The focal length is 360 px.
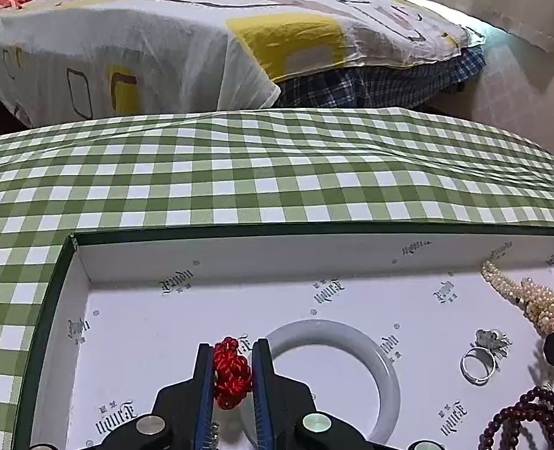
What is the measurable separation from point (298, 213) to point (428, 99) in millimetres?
1015

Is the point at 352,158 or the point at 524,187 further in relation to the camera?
the point at 524,187

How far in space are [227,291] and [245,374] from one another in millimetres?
68

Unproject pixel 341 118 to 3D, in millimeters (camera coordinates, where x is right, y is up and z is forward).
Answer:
(71, 116, 376)

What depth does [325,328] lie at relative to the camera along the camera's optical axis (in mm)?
159

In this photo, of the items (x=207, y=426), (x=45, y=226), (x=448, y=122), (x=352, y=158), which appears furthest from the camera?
(x=448, y=122)

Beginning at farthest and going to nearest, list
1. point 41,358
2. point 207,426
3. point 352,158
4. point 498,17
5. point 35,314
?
1. point 498,17
2. point 352,158
3. point 35,314
4. point 41,358
5. point 207,426

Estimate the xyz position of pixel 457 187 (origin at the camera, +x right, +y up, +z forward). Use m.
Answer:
(0.145, 0.033, 0.264)

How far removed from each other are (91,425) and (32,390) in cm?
3.3

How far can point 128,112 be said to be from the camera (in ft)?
1.761

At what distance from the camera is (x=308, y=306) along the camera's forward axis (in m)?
0.174

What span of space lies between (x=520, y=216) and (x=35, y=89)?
1035 millimetres

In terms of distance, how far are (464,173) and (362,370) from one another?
217 mm

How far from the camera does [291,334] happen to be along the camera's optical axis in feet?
0.513

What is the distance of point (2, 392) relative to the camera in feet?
0.383

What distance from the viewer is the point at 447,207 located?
0.246m

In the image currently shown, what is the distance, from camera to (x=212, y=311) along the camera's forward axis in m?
0.166

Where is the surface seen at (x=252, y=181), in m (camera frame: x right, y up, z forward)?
(-0.017, 0.030, 0.247)

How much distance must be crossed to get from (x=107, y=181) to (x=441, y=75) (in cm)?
112.6

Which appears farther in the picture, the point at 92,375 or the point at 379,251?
the point at 379,251

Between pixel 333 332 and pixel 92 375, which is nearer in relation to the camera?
pixel 92 375

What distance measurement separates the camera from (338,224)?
173 mm

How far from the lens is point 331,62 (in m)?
0.506
